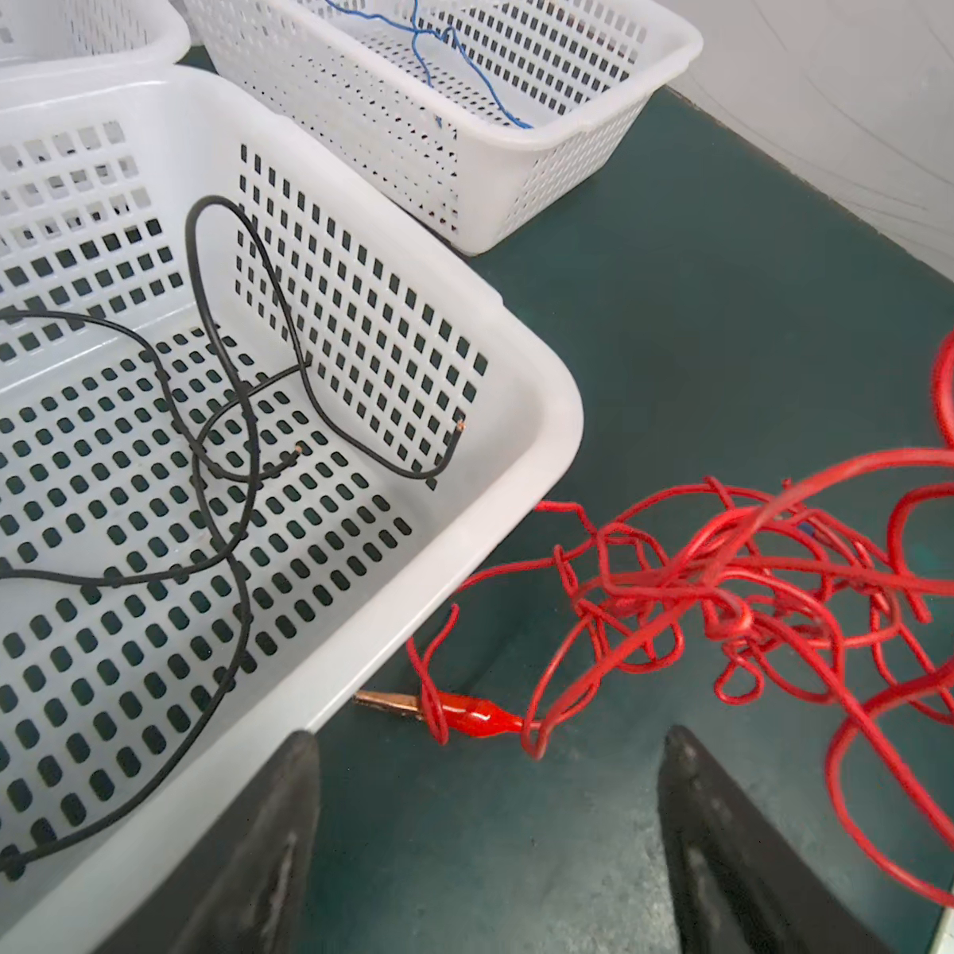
For the arm to point straight at the basket near <553, 400>, its up/down shift in the gripper's own frame is 2.1 cm up.
Measured against the claw, the basket near <553, 400> lies right.
The gap between the jaw tips and the clip near <476, 714> is about 14.0 cm.
Looking down the gripper's axis, the fingertips are behind the basket near <553, 400> by 11.5 cm.
